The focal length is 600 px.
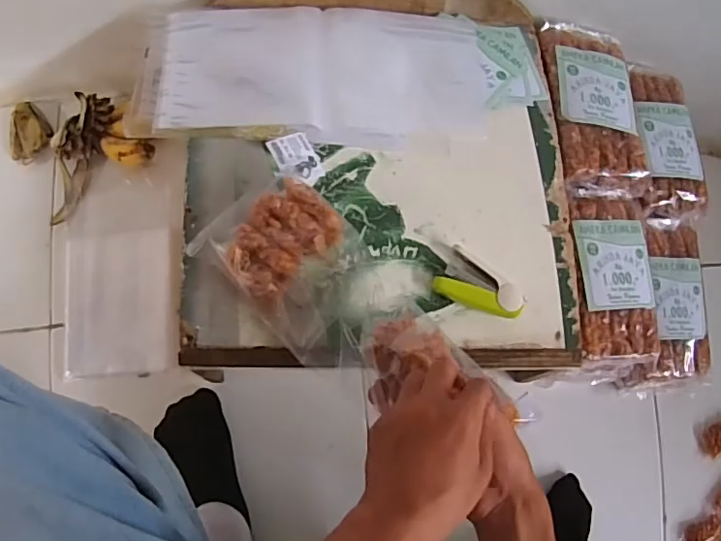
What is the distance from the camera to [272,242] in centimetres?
53.0

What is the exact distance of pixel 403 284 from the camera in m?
0.572

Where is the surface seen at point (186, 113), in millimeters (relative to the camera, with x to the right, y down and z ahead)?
(-173, -166, 583)

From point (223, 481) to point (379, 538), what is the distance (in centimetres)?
36.1

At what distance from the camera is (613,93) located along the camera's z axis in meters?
0.630

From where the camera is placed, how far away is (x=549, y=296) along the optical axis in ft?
1.880

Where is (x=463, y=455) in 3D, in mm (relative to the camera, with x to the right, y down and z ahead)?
(67, 112, 356)

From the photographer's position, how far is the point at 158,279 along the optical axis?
0.725m

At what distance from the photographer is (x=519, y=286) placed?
22.41 inches

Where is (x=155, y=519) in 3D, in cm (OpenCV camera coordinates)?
(-13.3, 16.5, 35.3)

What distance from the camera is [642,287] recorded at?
61.6 centimetres

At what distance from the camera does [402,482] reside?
33.9 centimetres

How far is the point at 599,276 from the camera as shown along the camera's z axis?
613 mm
